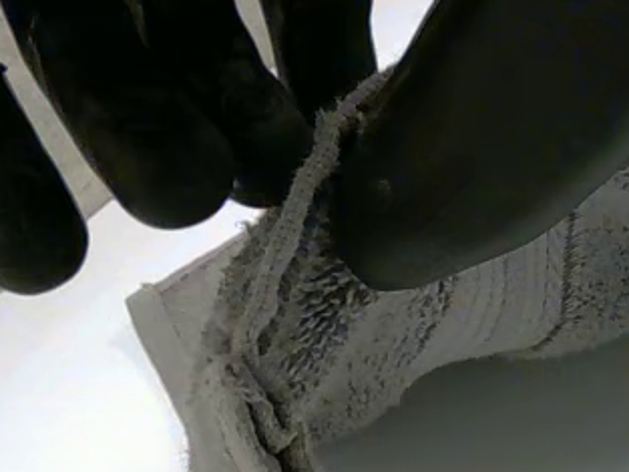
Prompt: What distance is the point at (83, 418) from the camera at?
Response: 40.4 cm

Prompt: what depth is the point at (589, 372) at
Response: 25.3 cm

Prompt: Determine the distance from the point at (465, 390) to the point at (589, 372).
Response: 4.3 cm

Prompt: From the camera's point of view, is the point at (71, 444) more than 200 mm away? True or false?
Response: True

